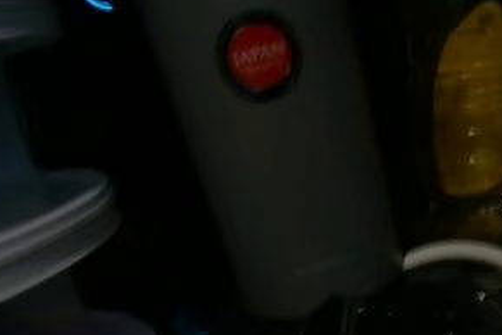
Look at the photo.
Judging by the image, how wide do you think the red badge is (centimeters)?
4.0
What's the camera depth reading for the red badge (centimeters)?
39.1
